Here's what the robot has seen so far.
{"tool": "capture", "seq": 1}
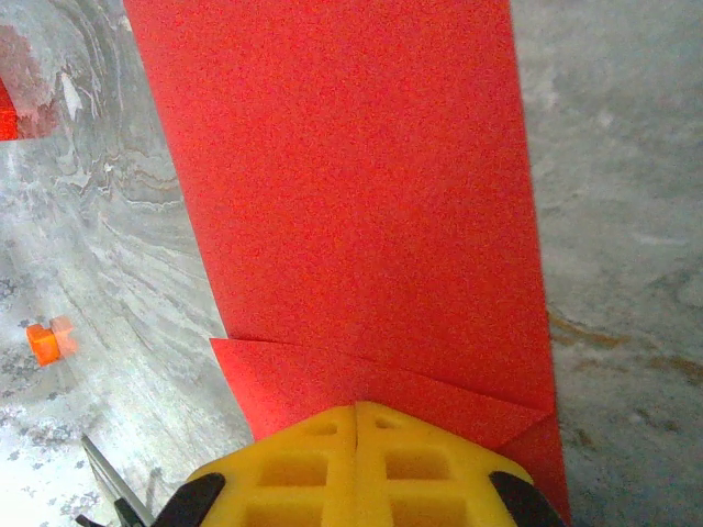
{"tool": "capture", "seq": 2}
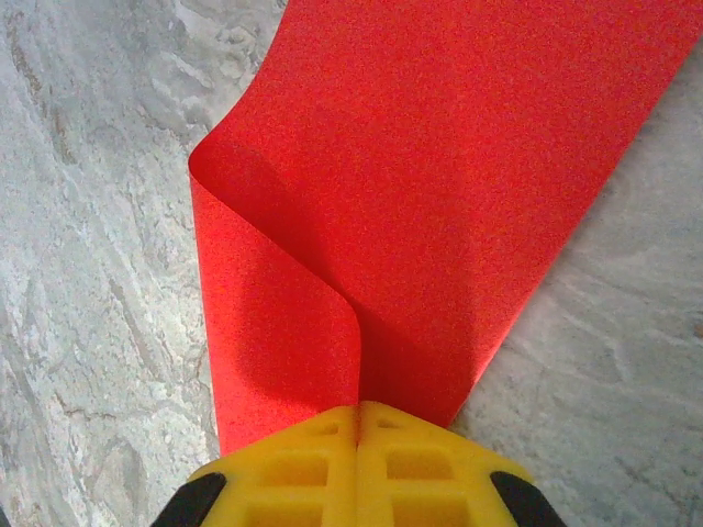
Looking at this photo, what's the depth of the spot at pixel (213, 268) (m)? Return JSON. {"answer_m": 0.127}
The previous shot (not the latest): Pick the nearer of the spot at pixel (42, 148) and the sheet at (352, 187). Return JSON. {"answer": "sheet at (352, 187)"}
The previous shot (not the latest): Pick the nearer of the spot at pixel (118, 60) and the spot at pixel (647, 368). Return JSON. {"answer": "spot at pixel (647, 368)"}
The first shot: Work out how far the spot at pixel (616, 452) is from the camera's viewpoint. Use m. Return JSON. {"answer_m": 0.056}
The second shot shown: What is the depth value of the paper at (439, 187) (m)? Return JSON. {"answer_m": 0.089}
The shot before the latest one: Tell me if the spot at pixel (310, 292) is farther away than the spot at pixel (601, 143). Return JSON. {"answer": true}
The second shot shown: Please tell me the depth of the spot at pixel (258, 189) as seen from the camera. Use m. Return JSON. {"answer_m": 0.120}
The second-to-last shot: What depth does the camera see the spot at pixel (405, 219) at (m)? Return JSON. {"answer_m": 0.069}
